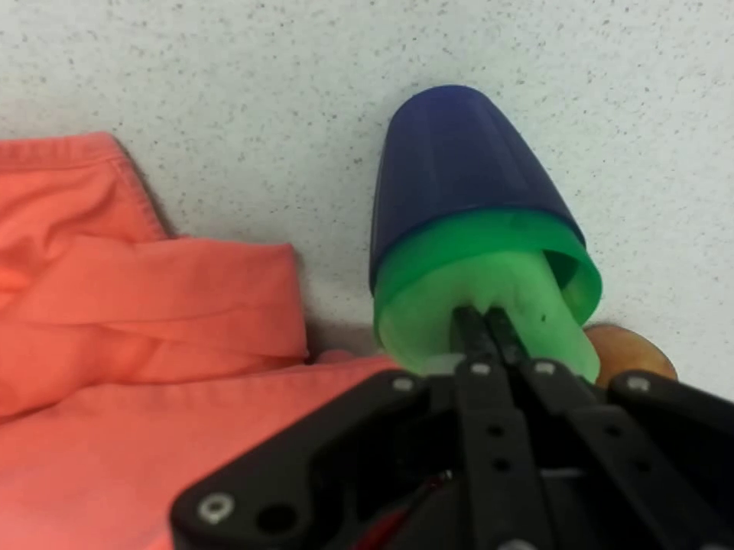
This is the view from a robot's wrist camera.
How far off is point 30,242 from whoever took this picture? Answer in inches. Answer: Looks like 9in.
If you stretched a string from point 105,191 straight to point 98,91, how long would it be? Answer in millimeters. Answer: Around 39mm, point to point.
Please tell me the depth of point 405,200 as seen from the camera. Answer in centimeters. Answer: Roughly 18cm from the viewpoint.
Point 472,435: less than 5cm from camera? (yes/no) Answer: No
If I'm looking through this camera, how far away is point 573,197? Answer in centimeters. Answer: Point 573,197 sits about 29cm away.
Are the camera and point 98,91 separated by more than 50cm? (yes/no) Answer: No
